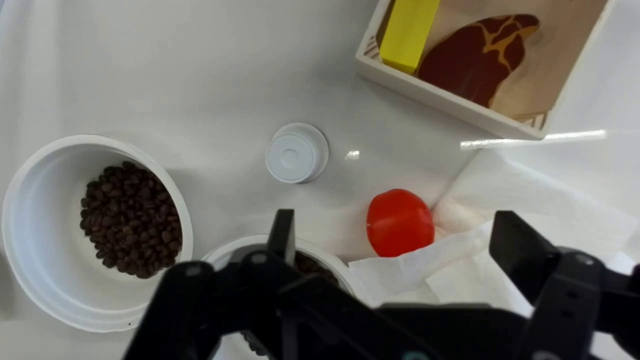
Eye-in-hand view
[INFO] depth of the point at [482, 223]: 11 inches
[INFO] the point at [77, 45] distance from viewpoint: 13 inches
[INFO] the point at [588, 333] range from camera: 3 inches
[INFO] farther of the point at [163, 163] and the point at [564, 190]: the point at [163, 163]
